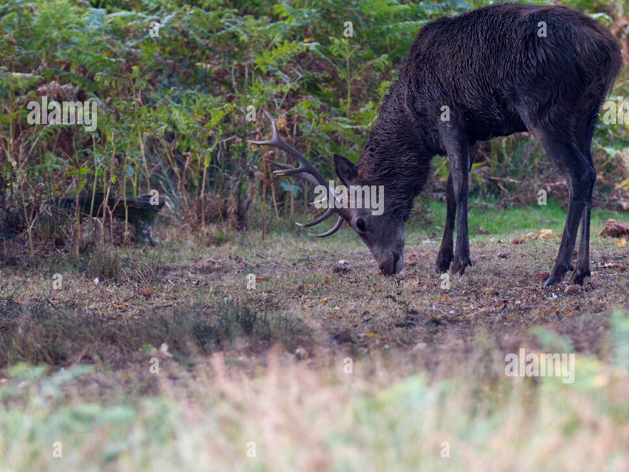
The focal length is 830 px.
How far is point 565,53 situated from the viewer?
21.7 feet

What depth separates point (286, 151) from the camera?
811 centimetres

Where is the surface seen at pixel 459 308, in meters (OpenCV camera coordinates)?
(1.10, 0.55, 6.25)

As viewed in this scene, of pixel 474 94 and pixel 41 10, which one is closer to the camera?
pixel 474 94

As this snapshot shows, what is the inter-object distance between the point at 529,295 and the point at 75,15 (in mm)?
7003

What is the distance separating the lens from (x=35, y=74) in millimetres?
10479

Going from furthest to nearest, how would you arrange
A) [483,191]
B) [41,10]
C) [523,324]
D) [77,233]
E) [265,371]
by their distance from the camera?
[483,191]
[41,10]
[77,233]
[523,324]
[265,371]

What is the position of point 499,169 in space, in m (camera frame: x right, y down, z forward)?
(2.80, -1.01, 12.46)

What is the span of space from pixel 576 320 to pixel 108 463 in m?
3.10

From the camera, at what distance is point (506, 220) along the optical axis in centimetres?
1123

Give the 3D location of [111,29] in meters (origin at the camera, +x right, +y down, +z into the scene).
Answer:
(-2.55, -2.60, 10.54)

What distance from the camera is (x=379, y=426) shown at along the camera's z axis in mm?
3040

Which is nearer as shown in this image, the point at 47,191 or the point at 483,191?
the point at 47,191

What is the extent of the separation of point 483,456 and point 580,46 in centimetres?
465

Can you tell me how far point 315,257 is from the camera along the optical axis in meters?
9.16

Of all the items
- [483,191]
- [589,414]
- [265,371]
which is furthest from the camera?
[483,191]

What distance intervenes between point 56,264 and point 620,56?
578 centimetres

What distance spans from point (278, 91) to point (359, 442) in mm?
7463

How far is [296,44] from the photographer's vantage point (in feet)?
32.1

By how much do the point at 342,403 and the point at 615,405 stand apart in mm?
1046

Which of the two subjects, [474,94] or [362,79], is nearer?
[474,94]

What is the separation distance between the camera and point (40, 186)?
30.0 ft

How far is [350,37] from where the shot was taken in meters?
11.2
